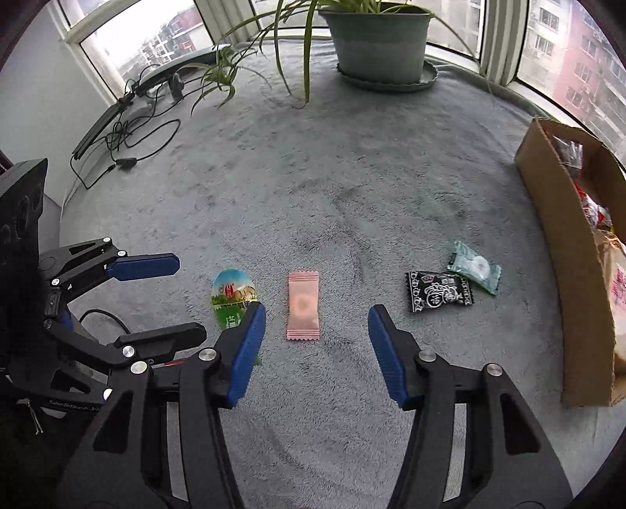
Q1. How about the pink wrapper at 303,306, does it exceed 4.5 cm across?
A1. No

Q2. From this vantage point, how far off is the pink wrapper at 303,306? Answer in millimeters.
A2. ~160 mm

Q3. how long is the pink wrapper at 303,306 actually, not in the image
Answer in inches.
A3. ~1.9 in

